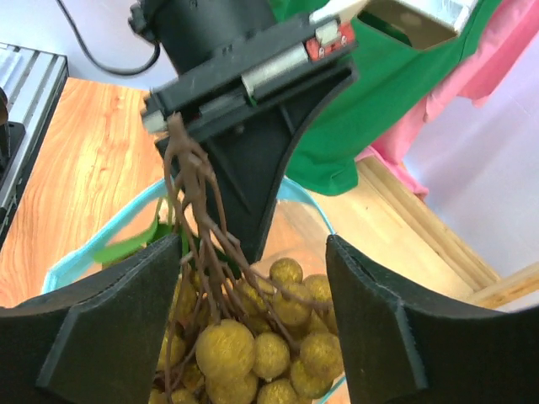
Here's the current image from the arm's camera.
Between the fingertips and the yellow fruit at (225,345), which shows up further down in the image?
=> the yellow fruit at (225,345)
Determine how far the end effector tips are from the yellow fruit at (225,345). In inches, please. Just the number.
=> 1.9
